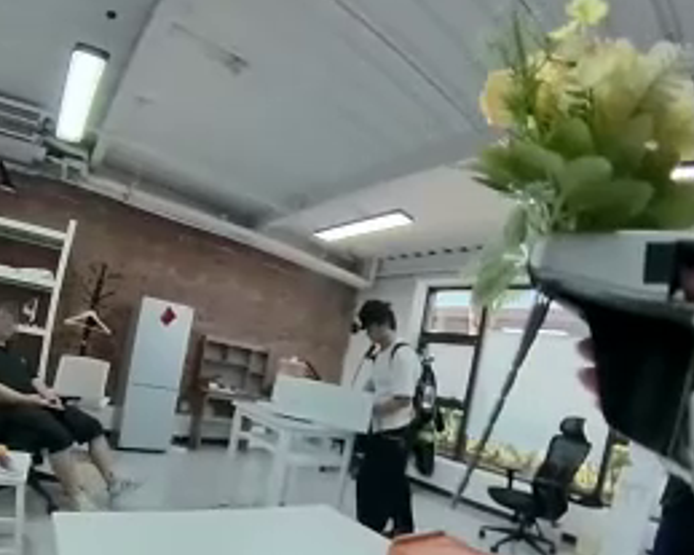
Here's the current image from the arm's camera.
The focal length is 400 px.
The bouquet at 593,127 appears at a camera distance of 19 cm.
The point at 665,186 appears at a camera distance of 18 cm.
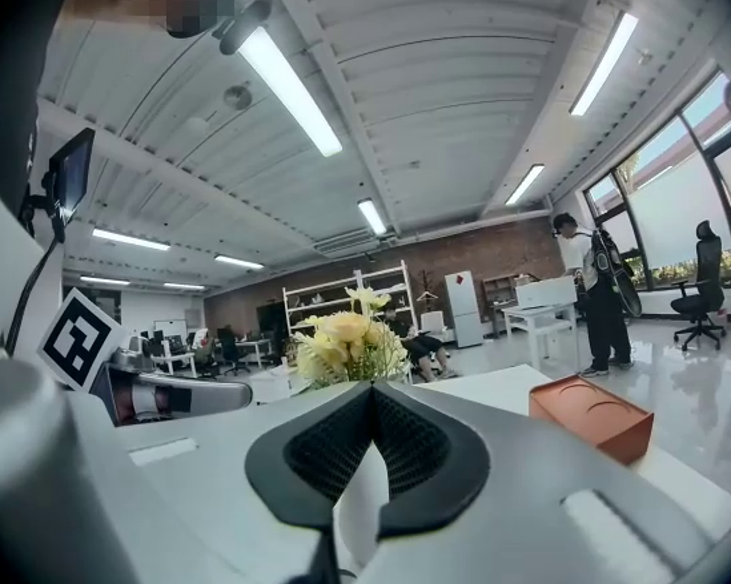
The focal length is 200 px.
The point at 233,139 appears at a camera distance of 144 cm.
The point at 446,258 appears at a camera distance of 418 cm.
